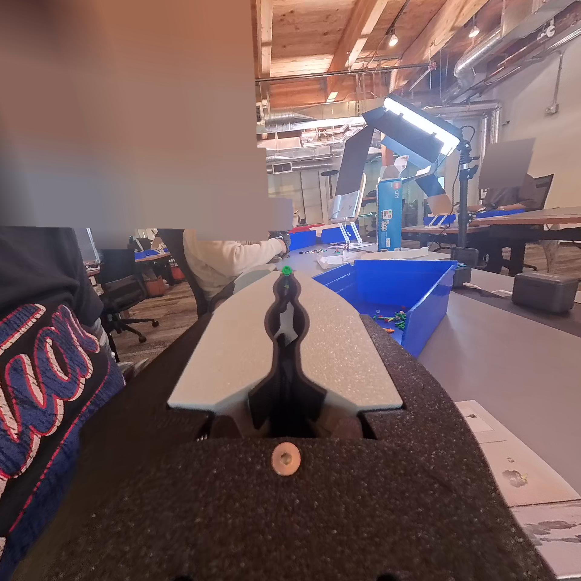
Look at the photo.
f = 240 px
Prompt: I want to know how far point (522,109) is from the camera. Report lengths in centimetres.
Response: 415.8 centimetres

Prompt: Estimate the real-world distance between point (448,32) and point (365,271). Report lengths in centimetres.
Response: 470.6 centimetres

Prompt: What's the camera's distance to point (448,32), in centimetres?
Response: 323.3 centimetres

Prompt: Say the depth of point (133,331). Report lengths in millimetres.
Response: 2441 millimetres

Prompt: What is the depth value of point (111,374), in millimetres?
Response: 254 millimetres

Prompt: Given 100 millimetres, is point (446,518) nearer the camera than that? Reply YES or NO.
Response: YES

